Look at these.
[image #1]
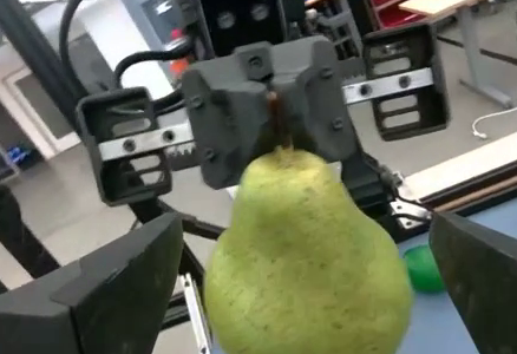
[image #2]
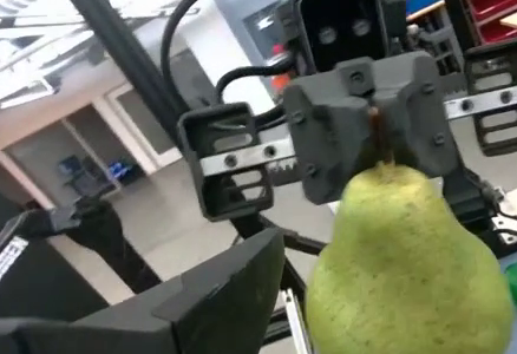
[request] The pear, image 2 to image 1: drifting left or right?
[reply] left
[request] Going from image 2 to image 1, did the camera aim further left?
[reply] no
